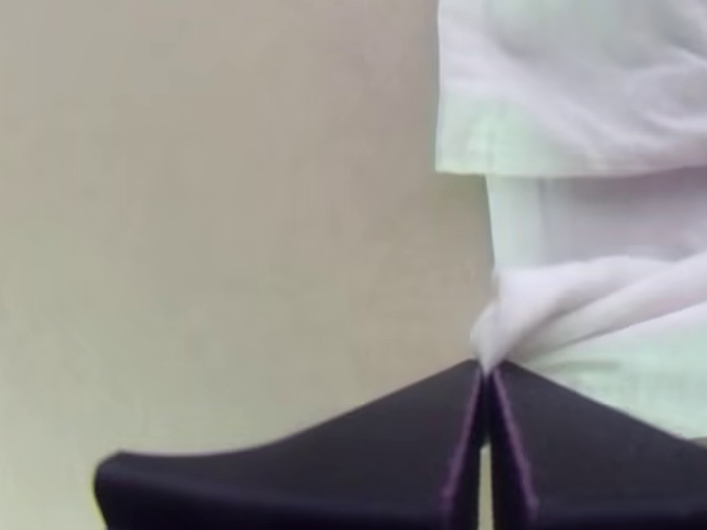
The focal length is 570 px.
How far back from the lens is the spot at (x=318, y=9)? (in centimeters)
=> 22.8
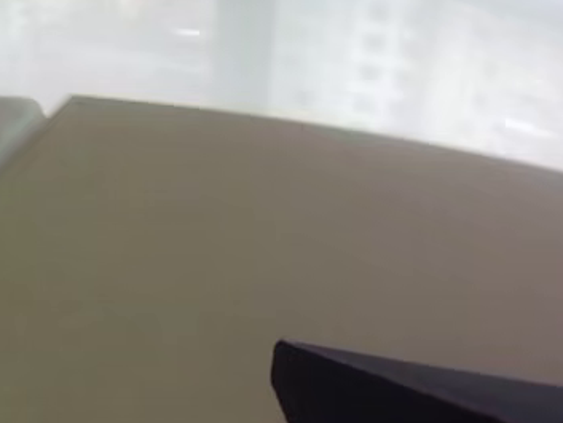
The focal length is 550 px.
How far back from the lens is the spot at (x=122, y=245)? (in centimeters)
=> 38.8
